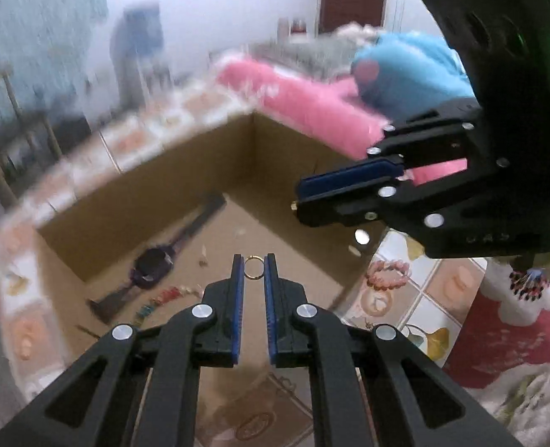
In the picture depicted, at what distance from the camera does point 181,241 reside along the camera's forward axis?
0.298 m

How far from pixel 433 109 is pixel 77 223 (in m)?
0.322

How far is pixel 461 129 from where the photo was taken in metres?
0.112

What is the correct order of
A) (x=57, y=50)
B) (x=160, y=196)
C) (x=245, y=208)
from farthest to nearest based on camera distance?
1. (x=57, y=50)
2. (x=245, y=208)
3. (x=160, y=196)

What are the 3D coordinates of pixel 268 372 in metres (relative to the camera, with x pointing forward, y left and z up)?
(0.219, 0.003, -0.145)

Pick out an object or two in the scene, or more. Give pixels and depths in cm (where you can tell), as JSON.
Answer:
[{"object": "open cardboard box", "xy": [177, 167], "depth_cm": 26.8}, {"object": "tiled table", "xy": [426, 287], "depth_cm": 28.3}, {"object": "small gold ring", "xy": [254, 268]}, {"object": "pink bead bracelet", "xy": [386, 274]}]

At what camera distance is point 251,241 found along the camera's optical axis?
313mm

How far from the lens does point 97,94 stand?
1.262 m

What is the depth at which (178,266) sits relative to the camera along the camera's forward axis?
0.280m

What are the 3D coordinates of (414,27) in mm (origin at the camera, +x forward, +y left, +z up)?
(1676, -1436, 1839)

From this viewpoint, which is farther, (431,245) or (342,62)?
(342,62)

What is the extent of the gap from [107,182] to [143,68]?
1.531m

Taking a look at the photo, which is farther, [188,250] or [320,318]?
[188,250]

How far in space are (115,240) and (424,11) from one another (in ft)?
9.396

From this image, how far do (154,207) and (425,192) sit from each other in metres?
0.271

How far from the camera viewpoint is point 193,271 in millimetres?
279

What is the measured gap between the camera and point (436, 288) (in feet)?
0.922

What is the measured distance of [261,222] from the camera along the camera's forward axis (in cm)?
33.3
